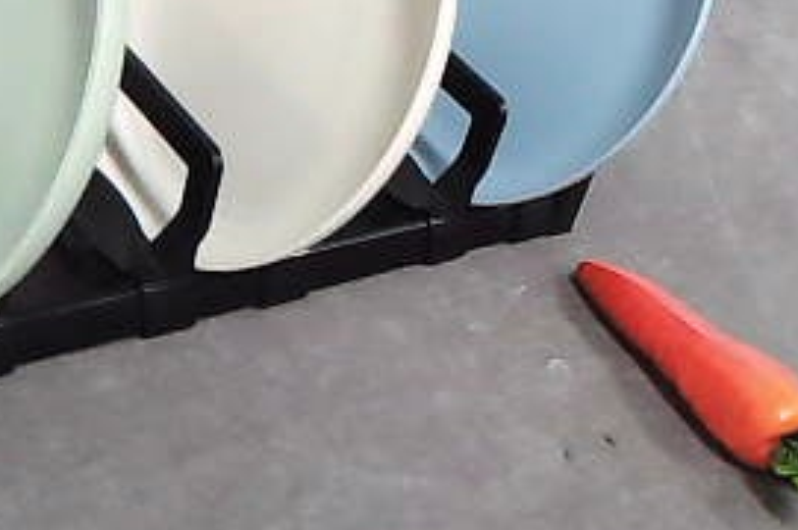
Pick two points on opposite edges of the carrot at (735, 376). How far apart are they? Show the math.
Physical size ~ 4.3 cm
Edge pixels: (706, 429), (753, 344)
Size in the image = sqrt((753 - 706)**2 + (429 - 344)**2) = 97 px
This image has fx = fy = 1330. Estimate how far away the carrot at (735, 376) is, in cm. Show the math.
Distance from the camera = focal length * physical size / size in the image = 1330 * 4.3 / 97 = 59.0 cm
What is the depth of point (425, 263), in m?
0.61
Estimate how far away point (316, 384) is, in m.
0.54
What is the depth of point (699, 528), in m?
0.54
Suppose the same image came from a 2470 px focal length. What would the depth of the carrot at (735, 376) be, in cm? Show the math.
Distance from the camera = focal length * physical size / size in the image = 2470 * 4.3 / 97 = 109.5 cm
